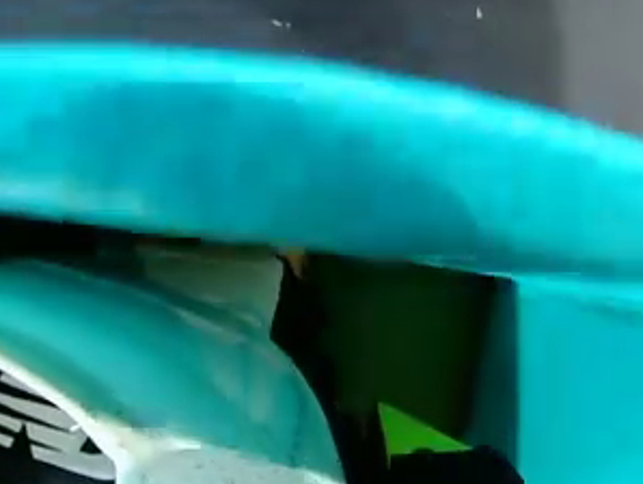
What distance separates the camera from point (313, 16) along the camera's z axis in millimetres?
157

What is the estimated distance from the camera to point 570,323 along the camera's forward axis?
0.357 feet

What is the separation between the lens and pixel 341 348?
0.514 ft

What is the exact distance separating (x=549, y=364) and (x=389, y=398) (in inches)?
2.45

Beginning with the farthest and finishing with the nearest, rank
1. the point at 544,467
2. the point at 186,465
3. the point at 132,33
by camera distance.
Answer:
1. the point at 132,33
2. the point at 544,467
3. the point at 186,465

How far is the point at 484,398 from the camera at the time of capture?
0.496 ft

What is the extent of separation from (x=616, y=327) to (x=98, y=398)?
10.8 centimetres

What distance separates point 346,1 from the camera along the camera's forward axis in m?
0.16

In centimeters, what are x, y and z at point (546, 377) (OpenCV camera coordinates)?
(6.4, 3.9, 11.6)

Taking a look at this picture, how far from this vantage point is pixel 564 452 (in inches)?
3.91

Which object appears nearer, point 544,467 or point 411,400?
point 544,467

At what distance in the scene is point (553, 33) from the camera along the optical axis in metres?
0.17

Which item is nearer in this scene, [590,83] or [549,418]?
[549,418]

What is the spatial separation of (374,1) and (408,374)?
0.14 m

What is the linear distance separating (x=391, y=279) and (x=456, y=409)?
58 millimetres

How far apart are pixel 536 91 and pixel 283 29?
10.5cm

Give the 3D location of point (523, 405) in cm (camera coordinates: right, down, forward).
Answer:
(6.2, 5.1, 12.5)

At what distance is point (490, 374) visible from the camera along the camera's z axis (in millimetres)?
150

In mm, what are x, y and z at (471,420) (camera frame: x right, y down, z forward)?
(56, 68, 157)

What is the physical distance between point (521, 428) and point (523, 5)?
6.61 inches

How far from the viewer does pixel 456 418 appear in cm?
16.1

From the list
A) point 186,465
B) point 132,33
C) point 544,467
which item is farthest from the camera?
point 132,33

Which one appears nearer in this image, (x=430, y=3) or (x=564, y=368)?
(x=564, y=368)
